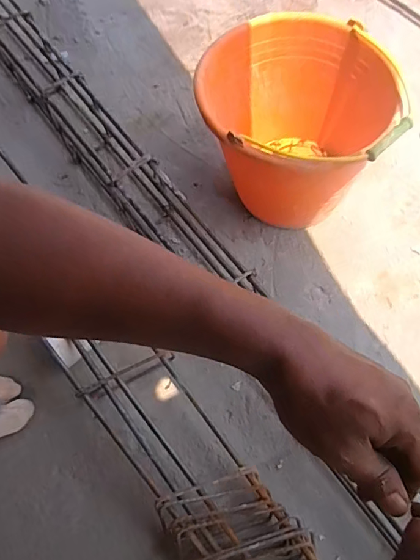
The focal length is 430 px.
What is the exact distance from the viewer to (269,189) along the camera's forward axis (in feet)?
2.321

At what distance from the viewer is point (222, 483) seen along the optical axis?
57.4 centimetres

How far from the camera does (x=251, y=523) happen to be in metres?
0.592

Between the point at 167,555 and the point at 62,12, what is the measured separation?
1.301 m

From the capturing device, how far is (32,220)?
246 millimetres

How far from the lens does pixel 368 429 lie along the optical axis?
21.3 cm

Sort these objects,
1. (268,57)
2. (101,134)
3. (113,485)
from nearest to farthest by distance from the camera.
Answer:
(113,485) < (268,57) < (101,134)

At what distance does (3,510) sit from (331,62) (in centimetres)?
90.9

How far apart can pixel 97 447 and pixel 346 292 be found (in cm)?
50.2

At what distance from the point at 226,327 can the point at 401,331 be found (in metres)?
0.589

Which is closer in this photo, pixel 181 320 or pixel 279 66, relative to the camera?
pixel 181 320

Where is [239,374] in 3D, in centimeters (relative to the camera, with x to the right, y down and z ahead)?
(5.2, 16.4, 70.8)

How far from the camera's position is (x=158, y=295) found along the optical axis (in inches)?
9.53

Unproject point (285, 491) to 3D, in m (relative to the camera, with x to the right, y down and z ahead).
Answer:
(0.116, 0.327, 0.605)

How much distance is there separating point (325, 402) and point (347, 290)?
0.579 m

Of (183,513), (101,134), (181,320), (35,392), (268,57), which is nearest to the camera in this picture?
(181,320)

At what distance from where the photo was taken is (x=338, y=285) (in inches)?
30.10

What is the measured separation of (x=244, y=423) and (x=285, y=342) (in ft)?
1.597

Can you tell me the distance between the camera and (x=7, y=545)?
0.615 metres

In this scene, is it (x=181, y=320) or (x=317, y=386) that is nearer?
(x=317, y=386)

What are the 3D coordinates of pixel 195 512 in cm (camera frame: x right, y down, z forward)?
(-2.0, 32.0, 54.8)

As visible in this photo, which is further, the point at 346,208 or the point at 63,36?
the point at 63,36

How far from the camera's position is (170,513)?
1.811 ft
